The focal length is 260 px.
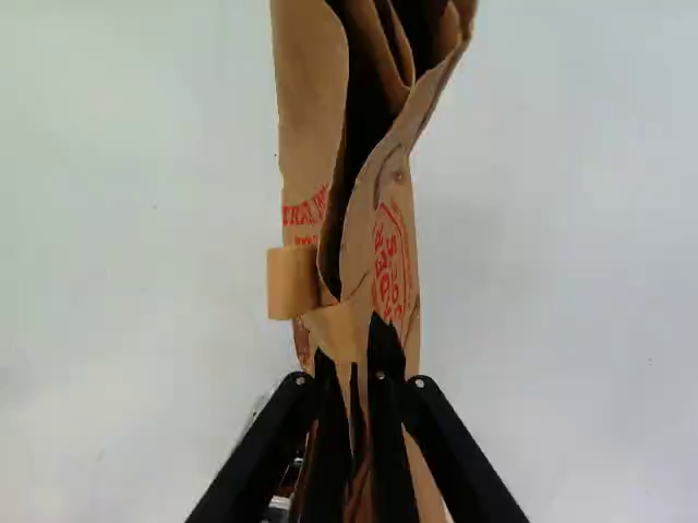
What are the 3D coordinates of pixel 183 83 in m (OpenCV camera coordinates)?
(-0.446, -0.482, 0.653)

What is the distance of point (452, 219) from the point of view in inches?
27.73

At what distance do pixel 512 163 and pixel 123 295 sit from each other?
1130 millimetres

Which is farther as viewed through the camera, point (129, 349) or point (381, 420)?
point (129, 349)

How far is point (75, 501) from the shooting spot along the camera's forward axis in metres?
0.832

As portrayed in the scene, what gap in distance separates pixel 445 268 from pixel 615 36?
74.2cm

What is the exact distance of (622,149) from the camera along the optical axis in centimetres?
67.7

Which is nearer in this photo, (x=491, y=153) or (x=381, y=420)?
(x=381, y=420)

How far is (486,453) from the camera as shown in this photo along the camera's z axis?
79.7 centimetres

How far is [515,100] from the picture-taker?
660 mm

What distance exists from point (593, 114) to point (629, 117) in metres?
0.104

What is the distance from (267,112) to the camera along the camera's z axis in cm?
66.3

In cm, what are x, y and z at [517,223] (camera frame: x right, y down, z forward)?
(43.1, -13.2, 70.6)

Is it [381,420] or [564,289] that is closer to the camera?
[381,420]

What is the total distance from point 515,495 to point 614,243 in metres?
0.833

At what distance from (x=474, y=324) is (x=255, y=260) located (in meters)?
0.642

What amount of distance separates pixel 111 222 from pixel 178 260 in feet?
0.682

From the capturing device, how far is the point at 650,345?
75.2 cm

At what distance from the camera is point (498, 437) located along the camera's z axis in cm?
79.2

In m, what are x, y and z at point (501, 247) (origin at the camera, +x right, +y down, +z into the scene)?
(0.391, -0.067, 0.715)

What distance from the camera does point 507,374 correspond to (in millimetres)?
765
